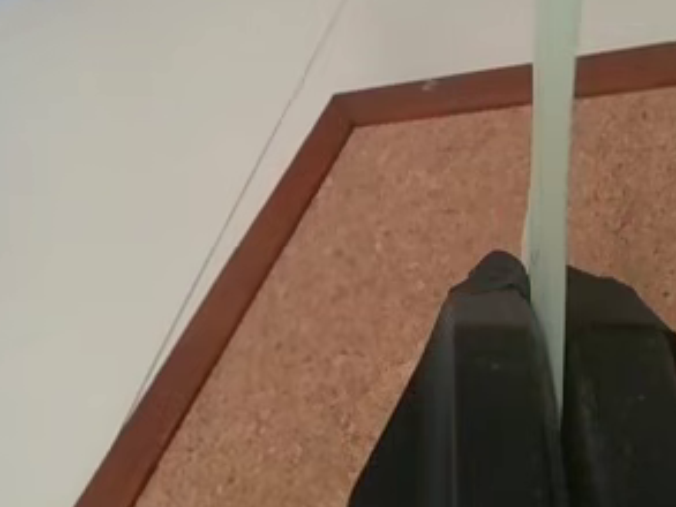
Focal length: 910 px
What's the as-the-crow-flies distance from the point at <123, 501> to the point at <490, 231>, in inches? Tell me briefly.
Answer:
About 4.4 in apart.
i need the depth for the point at <213, 443>
Measure in inches. Tell me briefly.
Answer:
I'd estimate 9.1 in.
Can you measure the point at <169, 386> to the point at <213, 443>, in inches? Tell me briefly.
Answer:
They're about 1.1 in apart.
What is the direct line distance between the point at <501, 153> and the point at <409, 296>, in inches? Tell me briefly.
Answer:
I'd say 2.1 in.
Could you check if the point at <501, 153> is closer to the camera than 19 in?
Answer:
Yes.
I'd like to know how much farther the point at <123, 501> is than the point at <554, 286> from where the camera is. Measure in inches. Tell me briefly.
Answer:
It's 6.1 in farther away.
Can you tell how far the point at <169, 386> is from the camera, in inches? Tell me briefly.
Answer:
The depth is 9.9 in.
